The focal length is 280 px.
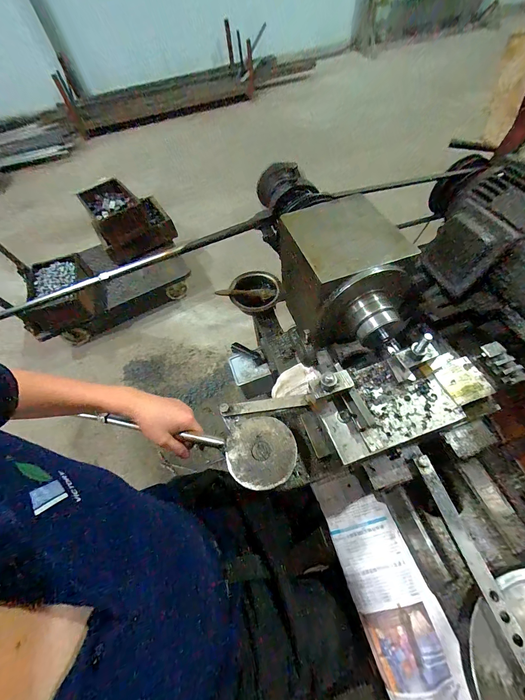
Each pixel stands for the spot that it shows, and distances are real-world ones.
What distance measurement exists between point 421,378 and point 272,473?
0.249 meters

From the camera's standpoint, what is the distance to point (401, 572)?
419 millimetres

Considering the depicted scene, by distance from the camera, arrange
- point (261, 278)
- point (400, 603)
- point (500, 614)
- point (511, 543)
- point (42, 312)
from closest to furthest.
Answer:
point (500, 614)
point (511, 543)
point (400, 603)
point (261, 278)
point (42, 312)

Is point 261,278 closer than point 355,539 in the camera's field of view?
No

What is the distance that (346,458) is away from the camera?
1.178 feet

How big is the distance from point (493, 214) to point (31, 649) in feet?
2.318

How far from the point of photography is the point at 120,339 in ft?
5.525

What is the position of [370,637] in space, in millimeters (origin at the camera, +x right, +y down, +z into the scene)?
(156, 417, 410)

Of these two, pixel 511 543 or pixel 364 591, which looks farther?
pixel 364 591

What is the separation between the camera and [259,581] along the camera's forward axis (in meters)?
0.453

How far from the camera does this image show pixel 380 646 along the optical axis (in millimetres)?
397

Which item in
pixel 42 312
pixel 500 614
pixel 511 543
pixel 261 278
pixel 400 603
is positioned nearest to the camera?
pixel 500 614

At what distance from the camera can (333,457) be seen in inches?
15.61

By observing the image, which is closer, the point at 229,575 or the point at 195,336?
the point at 229,575

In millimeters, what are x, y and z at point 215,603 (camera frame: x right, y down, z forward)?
(-69, 372, 416)

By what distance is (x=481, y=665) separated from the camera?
296mm

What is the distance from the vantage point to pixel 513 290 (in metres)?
0.501

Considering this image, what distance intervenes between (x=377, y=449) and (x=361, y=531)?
7.75 inches

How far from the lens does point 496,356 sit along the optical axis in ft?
1.426

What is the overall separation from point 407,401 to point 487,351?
0.173m

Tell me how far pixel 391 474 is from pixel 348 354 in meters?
0.230

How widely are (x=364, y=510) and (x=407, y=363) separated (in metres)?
0.263

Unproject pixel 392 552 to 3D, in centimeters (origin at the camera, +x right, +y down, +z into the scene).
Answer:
(20.0, 31.0, 43.3)
